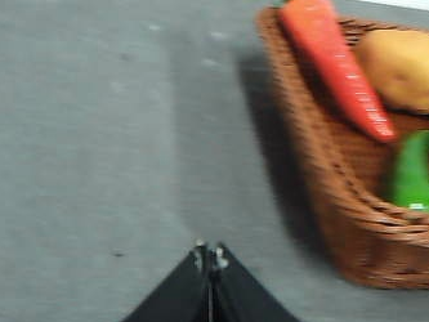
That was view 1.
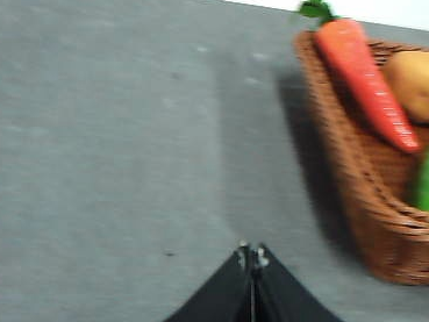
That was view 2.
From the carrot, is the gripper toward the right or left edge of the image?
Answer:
left
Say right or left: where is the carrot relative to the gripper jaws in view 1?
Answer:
right
